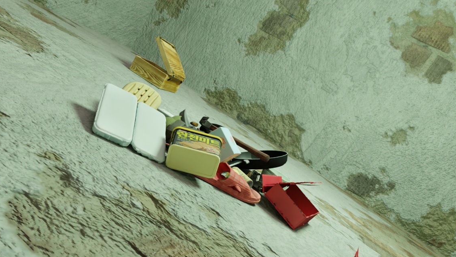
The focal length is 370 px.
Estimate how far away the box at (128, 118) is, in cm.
90.6
